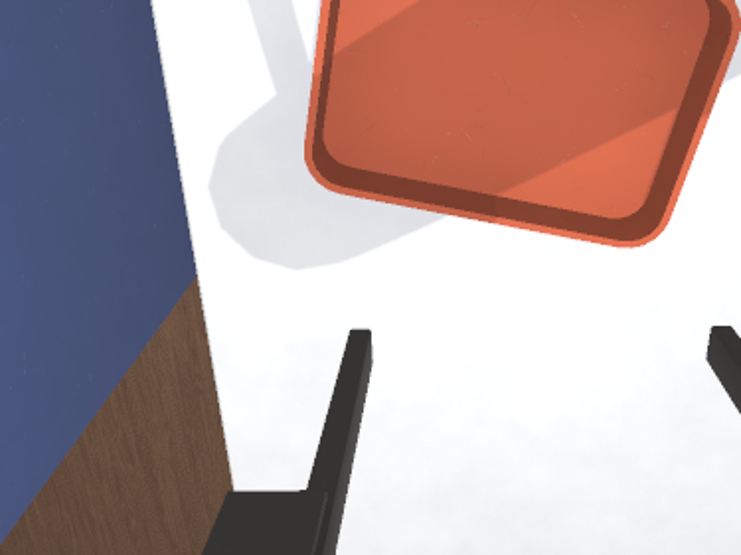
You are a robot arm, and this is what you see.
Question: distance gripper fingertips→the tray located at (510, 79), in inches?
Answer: Roughly 8.2 inches.

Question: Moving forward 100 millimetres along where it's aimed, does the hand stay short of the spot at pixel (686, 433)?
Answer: Yes

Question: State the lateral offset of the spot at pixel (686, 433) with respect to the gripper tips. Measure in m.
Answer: Best guess: 0.133 metres right.

